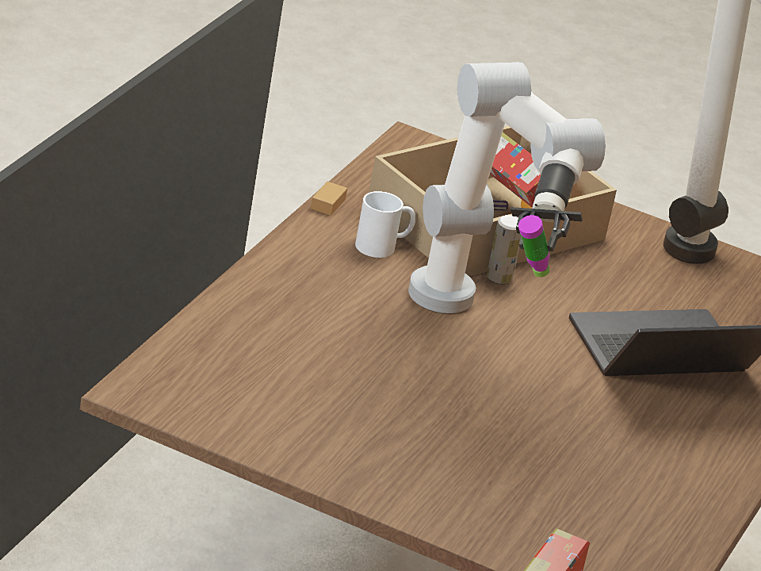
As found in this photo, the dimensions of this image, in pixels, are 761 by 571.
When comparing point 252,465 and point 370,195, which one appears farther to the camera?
point 370,195

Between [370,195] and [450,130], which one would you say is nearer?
[370,195]

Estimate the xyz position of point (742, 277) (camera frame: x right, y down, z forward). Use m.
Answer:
(0.742, -0.015, 5.438)

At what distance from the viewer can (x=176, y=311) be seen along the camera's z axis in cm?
586.6

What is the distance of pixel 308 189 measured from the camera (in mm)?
6956

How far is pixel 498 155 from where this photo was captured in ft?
17.881

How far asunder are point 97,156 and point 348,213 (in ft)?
1.784

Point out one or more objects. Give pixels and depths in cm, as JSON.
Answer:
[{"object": "bottle", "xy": [535, 244], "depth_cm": 472.7}, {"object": "mug", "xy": [381, 224], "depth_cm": 523.5}]

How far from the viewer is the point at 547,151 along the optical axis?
4871 mm

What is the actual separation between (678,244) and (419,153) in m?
0.563

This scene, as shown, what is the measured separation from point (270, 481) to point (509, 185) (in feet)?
3.636

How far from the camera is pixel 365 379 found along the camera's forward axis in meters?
4.901

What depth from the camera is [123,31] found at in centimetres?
755.1

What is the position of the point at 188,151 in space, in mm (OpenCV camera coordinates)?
(-406, -284, 5598)

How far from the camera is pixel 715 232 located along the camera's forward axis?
710.9 centimetres

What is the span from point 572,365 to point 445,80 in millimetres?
2670

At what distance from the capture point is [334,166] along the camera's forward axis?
7082 mm

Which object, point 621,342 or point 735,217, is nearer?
point 621,342
